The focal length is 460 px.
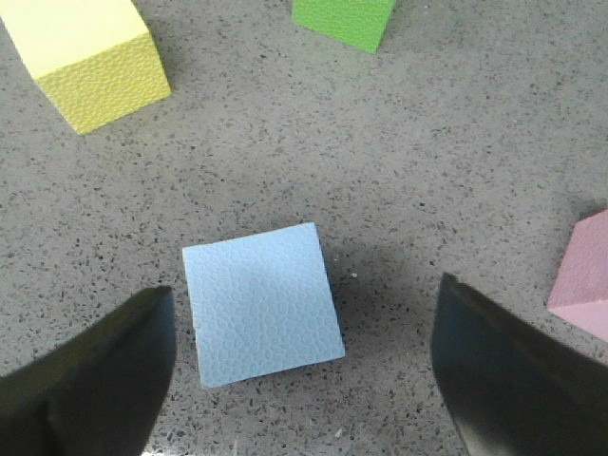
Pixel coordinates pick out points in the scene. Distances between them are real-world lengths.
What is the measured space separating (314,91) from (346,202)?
0.078 metres

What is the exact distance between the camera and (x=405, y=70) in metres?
0.314

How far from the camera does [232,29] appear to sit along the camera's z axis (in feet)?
1.022

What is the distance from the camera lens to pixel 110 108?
0.894 ft

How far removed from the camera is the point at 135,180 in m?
0.273

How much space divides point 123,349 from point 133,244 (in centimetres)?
18.8

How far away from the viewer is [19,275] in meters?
0.251

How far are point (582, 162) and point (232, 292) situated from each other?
0.244 meters

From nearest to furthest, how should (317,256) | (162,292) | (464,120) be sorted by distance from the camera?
(162,292) < (317,256) < (464,120)

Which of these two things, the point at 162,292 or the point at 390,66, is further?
the point at 390,66

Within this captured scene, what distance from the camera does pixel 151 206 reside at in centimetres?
26.9

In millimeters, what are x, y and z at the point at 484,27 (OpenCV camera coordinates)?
(126, -127, 331)

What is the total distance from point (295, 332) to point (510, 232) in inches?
6.30

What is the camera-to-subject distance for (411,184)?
0.288 metres

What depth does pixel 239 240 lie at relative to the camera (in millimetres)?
206

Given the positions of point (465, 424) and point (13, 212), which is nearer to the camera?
point (465, 424)

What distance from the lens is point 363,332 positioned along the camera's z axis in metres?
0.258

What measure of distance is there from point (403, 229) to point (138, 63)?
17.6 centimetres

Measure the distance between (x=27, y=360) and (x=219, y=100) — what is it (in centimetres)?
17.9

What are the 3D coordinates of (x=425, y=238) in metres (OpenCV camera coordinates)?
(0.072, 0.019, 0.278)

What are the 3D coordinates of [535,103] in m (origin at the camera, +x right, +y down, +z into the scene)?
(0.154, -0.070, 0.315)

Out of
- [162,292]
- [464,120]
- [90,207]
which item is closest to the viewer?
[162,292]
